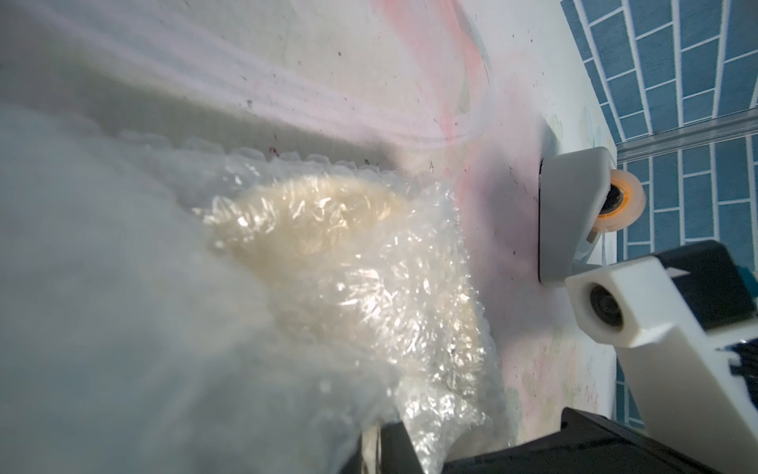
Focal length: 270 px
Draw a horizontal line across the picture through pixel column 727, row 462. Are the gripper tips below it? No
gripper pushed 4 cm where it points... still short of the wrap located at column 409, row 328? No
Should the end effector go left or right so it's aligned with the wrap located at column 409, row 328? Right
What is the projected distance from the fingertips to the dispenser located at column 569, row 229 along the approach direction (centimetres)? Around 14.7 cm
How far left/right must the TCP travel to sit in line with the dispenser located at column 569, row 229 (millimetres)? Right by 169 mm
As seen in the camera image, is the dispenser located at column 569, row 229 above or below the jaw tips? Above
